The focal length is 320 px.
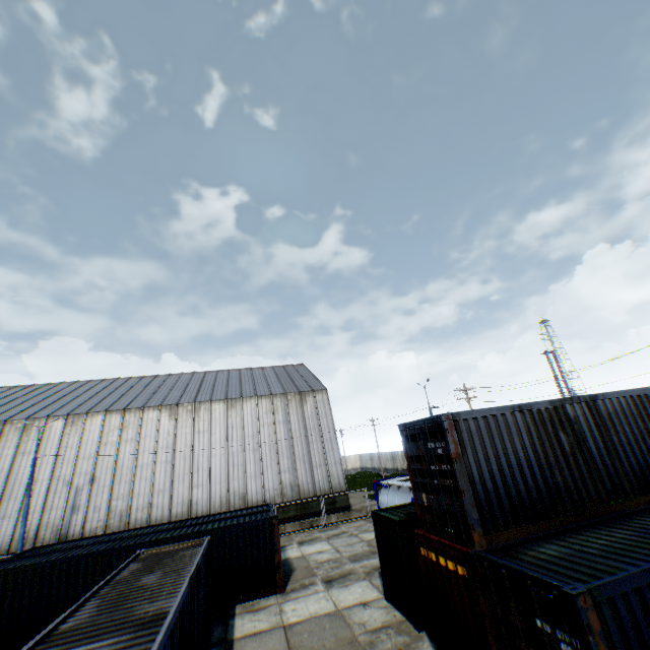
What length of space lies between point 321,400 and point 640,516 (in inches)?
1038

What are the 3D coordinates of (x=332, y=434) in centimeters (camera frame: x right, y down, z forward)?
(73, 1051, 3130)

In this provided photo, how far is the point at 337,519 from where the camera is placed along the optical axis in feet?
88.1

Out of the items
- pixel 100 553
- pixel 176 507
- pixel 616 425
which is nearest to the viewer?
pixel 616 425

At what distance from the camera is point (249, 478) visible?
2772 cm

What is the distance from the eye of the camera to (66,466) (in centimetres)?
2578

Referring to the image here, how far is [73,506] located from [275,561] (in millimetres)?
19482

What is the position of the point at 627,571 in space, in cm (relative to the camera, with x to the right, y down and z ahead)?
(498, 406, 536)

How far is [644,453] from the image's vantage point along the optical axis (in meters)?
9.33

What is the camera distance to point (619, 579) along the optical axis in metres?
5.22

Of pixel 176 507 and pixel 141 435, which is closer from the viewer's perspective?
pixel 176 507

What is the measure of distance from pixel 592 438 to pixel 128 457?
101ft

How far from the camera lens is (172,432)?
28.7 m

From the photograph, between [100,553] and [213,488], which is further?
[213,488]

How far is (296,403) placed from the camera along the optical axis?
3238cm

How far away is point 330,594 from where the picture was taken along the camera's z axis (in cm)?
1342

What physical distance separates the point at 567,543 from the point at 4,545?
109 feet

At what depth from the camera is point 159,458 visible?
1077 inches

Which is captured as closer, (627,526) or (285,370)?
(627,526)

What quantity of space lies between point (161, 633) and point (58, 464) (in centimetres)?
2783

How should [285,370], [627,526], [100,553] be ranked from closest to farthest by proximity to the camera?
[627,526]
[100,553]
[285,370]

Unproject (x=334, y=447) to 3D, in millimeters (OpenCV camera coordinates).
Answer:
(909, 11526, 30609)

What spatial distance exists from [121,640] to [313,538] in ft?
62.7
